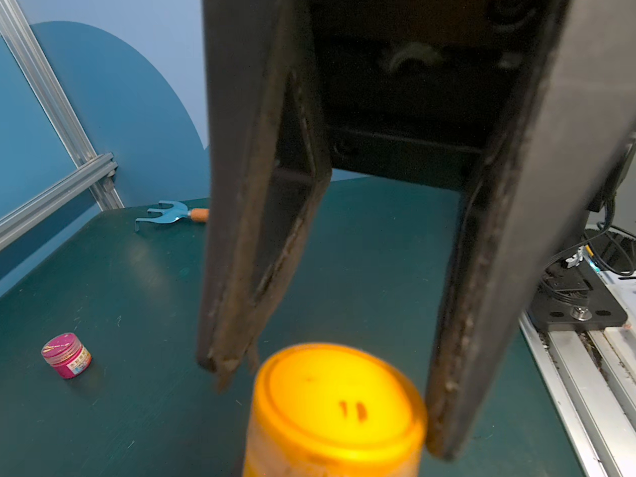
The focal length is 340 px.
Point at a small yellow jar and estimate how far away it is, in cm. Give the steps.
Location: (336, 430)
Edges: (248, 433), (420, 454)
Span in the image = sqrt((420 - 248)^2 + (454 - 433)^2) = 173 px
True span: about 3.2 cm
Distance = focal length * true span / span in the image = 340 * 3.2 / 173 = 6.3 cm
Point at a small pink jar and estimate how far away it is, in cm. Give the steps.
Location: (68, 357)
Edges: (53, 338), (80, 372)
Span in the image = sqrt((80 - 53)^2 + (372 - 338)^2) = 43 px
True span: about 4.3 cm
Distance = focal length * true span / span in the image = 340 * 4.3 / 43 = 34.0 cm
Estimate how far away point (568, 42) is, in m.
0.05
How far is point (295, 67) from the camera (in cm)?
7.0
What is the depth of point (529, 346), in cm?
28.8
